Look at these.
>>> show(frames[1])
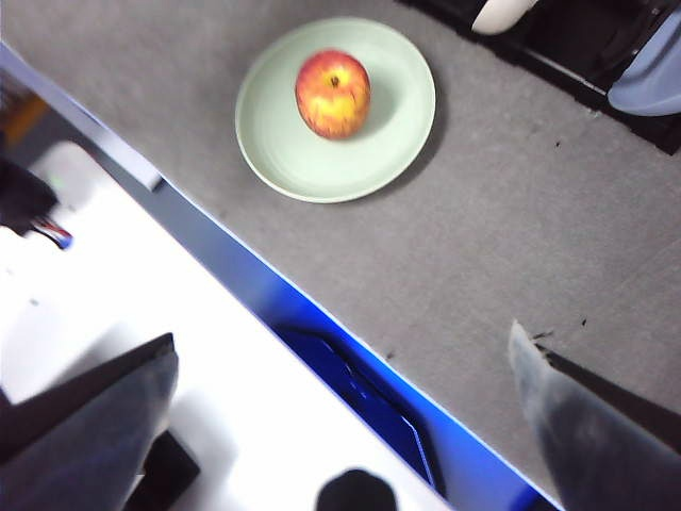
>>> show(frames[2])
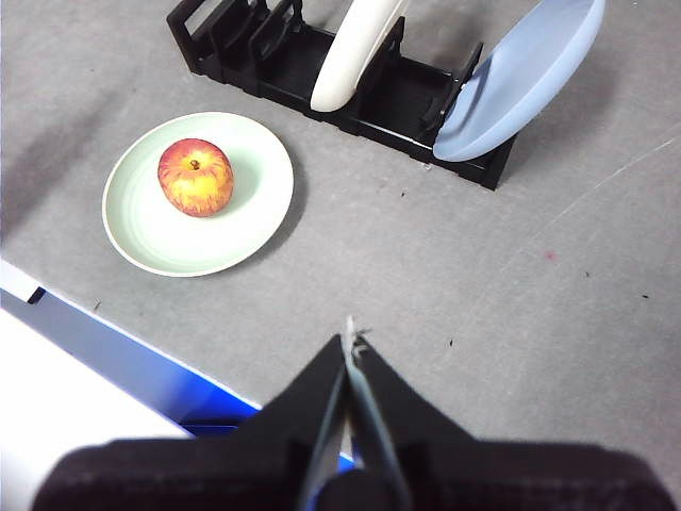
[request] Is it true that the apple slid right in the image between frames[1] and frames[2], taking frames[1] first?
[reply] No
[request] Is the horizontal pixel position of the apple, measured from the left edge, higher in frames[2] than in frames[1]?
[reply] No
